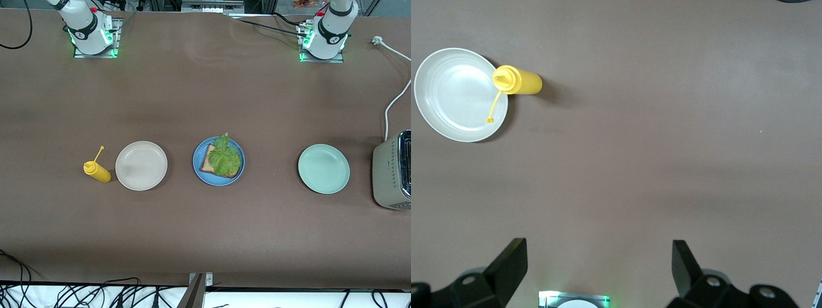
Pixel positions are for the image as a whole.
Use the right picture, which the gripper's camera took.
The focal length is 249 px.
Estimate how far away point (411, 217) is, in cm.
62.4
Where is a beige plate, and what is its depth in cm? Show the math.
Location: (456, 96)
Edges: (439, 50), (479, 140)
Size in pixels = √((479 - 439)² + (140 - 50)²) = 98 px
True size ≈ 19.8 cm
Distance = focal length × true size / size in pixels = 249 × 19.8 / 98 = 50.3 cm
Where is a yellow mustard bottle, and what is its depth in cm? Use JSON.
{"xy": [521, 79], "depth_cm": 42.3}
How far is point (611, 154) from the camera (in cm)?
59.0
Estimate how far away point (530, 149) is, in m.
0.586
